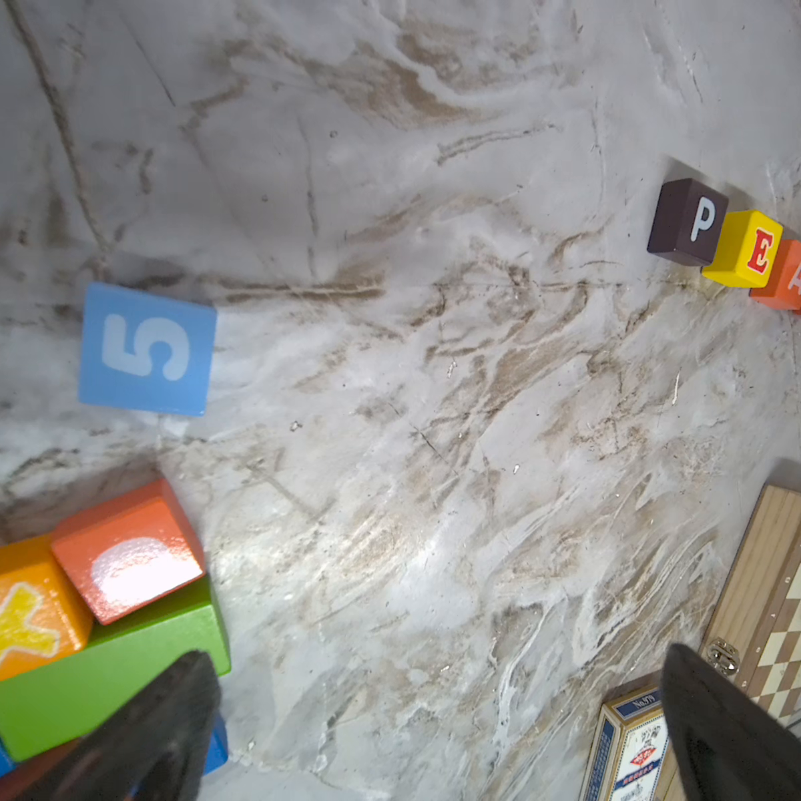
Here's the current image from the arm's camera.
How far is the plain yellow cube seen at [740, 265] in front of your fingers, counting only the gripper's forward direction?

about 165 mm

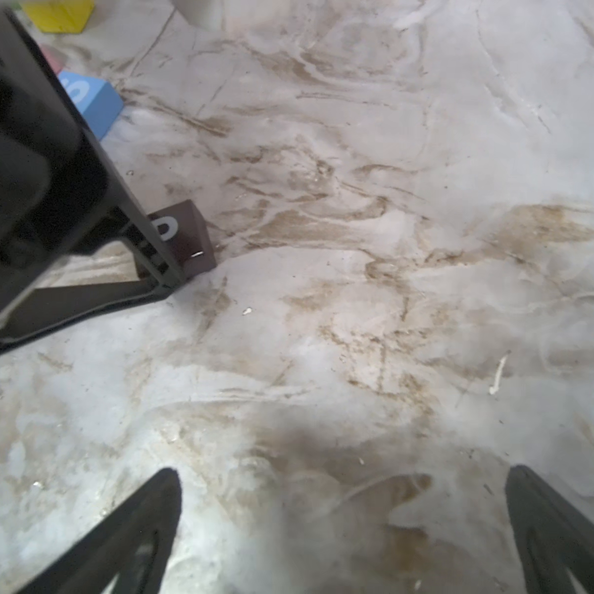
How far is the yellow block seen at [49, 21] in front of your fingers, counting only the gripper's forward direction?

about 202 mm

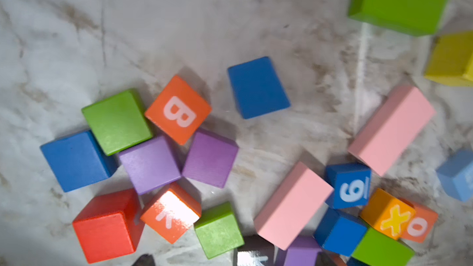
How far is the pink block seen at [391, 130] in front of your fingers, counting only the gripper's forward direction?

about 85 mm

